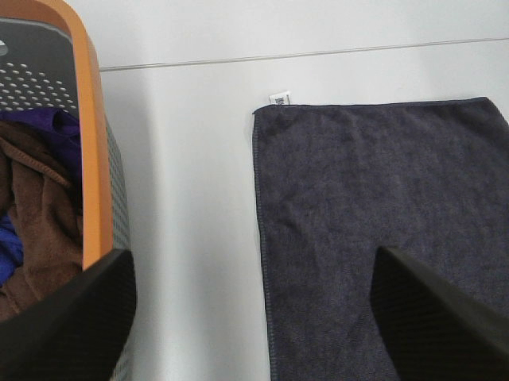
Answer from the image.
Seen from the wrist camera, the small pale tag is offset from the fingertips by 40 mm right.
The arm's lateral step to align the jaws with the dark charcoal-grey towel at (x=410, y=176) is 189 mm right.
